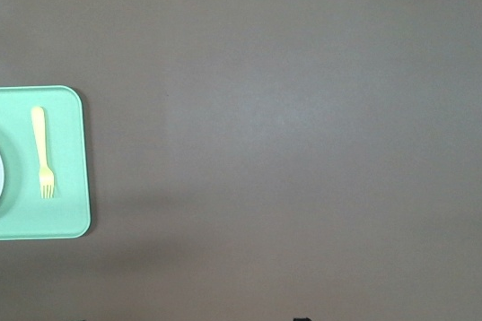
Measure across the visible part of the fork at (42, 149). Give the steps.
Actual size ~ 16.0 cm
Edges: (37, 106), (48, 197)
Size in the image = sqrt((48 - 37)**2 + (197 - 106)**2) = 92 px
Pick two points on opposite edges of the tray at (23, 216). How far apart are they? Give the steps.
Actual size ~ 26.6 cm
Edges: (3, 88), (7, 238)
Size in the image = sqrt((7 - 3)**2 + (238 - 88)**2) = 150 px
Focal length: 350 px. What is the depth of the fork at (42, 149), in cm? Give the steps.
Depth = focal length * actual size / size in the image = 350 * 16.0 / 92 = 60.9 cm
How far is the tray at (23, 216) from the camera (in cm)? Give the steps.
Depth = focal length * actual size / size in the image = 350 * 26.6 / 150 = 62.1 cm
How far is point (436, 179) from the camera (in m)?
0.623
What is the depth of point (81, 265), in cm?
64.1
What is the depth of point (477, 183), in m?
0.625
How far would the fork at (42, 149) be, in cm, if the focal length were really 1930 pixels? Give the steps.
Depth = focal length * actual size / size in the image = 1930 * 16.0 / 92 = 335.7 cm
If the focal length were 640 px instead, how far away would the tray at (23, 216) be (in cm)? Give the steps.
Depth = focal length * actual size / size in the image = 640 * 26.6 / 150 = 113.5 cm
